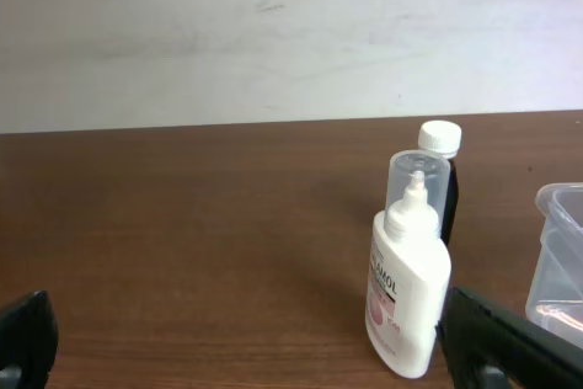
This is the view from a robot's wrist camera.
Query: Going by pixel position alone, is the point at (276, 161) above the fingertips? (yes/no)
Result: yes
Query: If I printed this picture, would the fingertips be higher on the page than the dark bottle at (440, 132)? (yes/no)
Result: no
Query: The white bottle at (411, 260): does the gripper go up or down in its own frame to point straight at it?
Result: down
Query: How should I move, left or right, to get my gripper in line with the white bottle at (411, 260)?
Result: right
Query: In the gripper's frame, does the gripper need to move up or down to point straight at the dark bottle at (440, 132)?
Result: down
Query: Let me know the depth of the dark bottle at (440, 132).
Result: ~0.305 m
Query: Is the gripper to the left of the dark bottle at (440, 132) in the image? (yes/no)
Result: yes
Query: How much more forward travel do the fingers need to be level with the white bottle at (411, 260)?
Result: ~0.101 m
